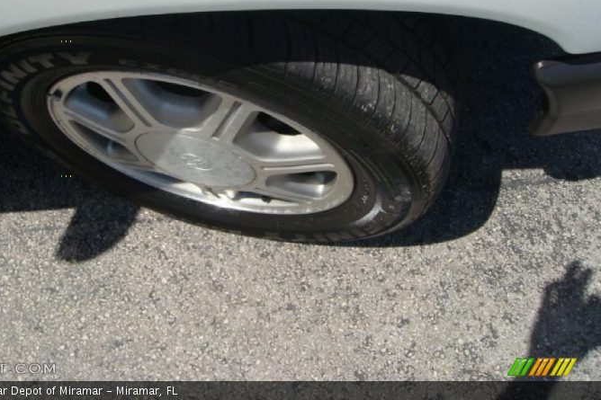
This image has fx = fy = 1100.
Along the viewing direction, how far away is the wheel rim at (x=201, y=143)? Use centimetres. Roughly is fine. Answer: 133cm
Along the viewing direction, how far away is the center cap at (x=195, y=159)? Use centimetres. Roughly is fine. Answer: 137cm
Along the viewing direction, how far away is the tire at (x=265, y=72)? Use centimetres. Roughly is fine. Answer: 115cm
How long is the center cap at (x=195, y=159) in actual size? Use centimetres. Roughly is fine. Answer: 15cm
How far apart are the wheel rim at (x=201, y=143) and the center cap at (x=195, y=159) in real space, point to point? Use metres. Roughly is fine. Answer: 0.05m
